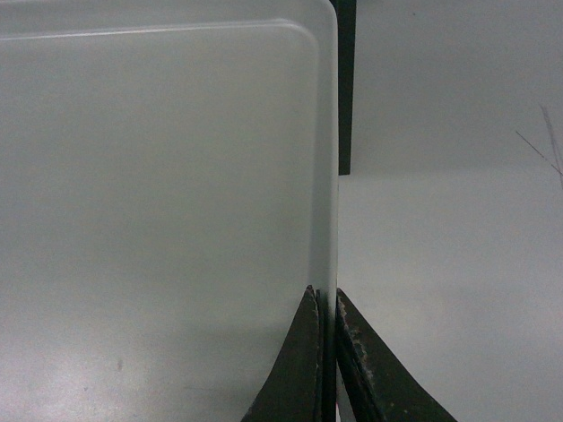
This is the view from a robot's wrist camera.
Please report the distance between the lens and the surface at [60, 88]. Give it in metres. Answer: 0.167m
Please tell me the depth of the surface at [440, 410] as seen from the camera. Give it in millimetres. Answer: 59mm
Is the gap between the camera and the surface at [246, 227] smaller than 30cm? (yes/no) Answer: Yes
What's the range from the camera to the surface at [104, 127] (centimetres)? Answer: 15.2cm
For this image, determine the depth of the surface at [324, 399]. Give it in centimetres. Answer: 8.2cm
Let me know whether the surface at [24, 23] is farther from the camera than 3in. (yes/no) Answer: Yes
